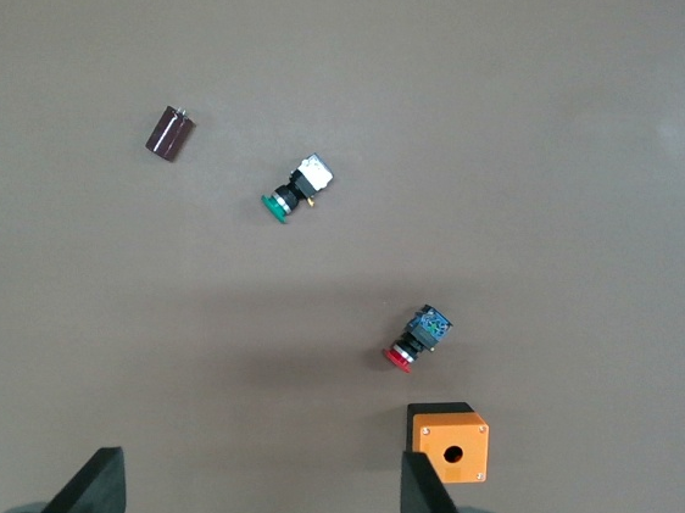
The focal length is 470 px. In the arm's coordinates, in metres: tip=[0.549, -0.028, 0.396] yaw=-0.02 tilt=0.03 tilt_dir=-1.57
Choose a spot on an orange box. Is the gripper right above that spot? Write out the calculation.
Orange box: pixel (450, 441)
Going straight down, the gripper lands at: (285, 292)
Gap right in the image ≈ 0.183 m
Gap up in the image ≈ -0.163 m
Image right, in the arm's axes = (cos(yaw), sin(yaw)) = (cos(-0.02), sin(-0.02)) = (1.000, -0.020)
Image up, in the arm's axes = (-sin(yaw), cos(yaw)) = (0.020, 1.000)
Move = gap right × image right + gap up × image up = 0.183 × (1.000, -0.020) + (-0.163) × (0.020, 1.000) = (0.180, -0.167) m
New position = tip + move = (0.549, -0.028) + (0.180, -0.167) = (0.729, -0.195) m
Distance to move = √(0.180² + (-0.167)²) = 0.246 m
Lined up (within 0.02 m)? 0.246 ≥ 0.02, so no
